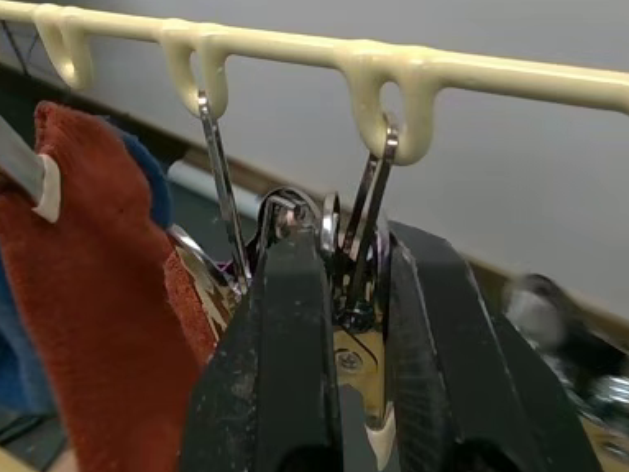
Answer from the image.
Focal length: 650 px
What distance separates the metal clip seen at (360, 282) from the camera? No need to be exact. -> 4 inches
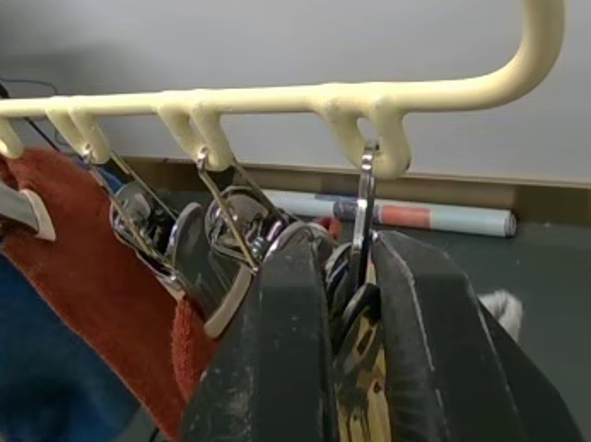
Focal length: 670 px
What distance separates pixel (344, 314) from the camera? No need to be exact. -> 4 inches
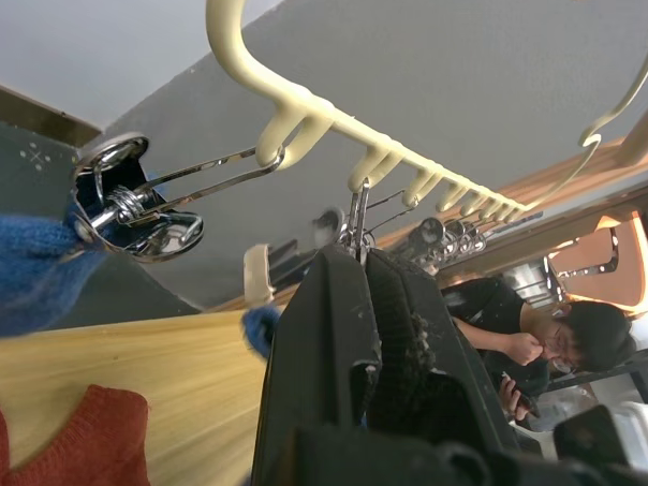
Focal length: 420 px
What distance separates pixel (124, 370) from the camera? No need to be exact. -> 14 inches
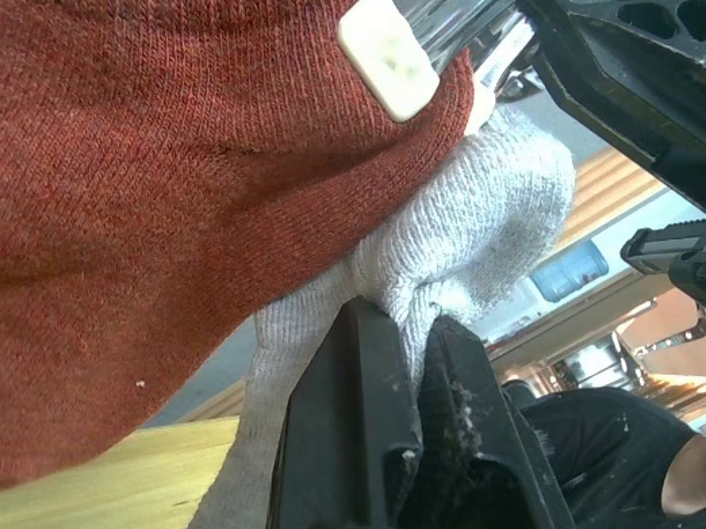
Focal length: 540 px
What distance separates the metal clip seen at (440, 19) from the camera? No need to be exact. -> 3 inches
